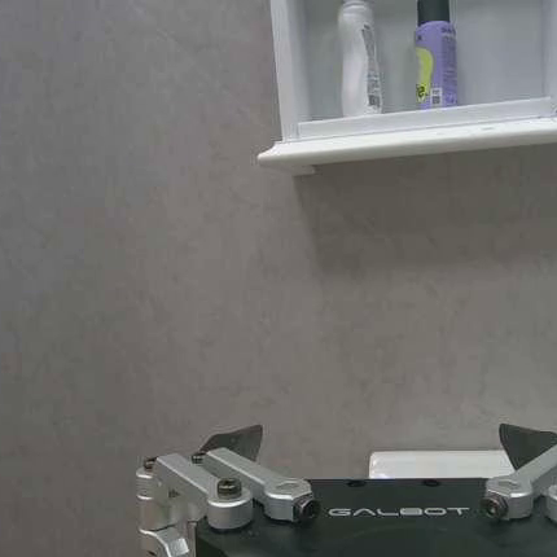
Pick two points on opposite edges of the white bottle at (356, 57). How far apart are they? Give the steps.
Real size: about 3.6 cm
Edge pixels: (342, 58), (377, 57)
Apparent size = sqrt((377 - 342)^2 + (58 - 57)^2) = 35 px
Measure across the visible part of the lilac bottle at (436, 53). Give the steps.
Real size: about 3.8 cm
Edge pixels: (417, 54), (455, 53)
Apparent size = sqrt((455 - 417)^2 + (54 - 53)^2) = 38 px
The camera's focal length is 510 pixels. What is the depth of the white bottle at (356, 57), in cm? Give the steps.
Depth = focal length * real size / apparent size = 510 * 3.6 / 35 = 52.5 cm
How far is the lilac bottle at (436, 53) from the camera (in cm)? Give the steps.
Depth = focal length * real size / apparent size = 510 * 3.8 / 38 = 51.0 cm
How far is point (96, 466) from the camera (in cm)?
71.3
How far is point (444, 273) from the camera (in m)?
0.60
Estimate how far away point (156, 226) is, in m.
0.63
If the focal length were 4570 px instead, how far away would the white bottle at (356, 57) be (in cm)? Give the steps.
Depth = focal length * real size / apparent size = 4570 * 3.6 / 35 = 470.1 cm
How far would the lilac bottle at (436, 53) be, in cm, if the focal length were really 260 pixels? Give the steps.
Depth = focal length * real size / apparent size = 260 * 3.8 / 38 = 26.0 cm
